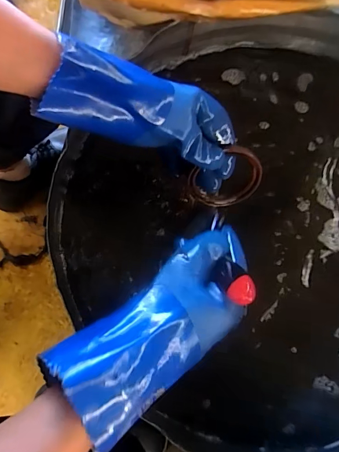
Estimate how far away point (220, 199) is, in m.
0.45
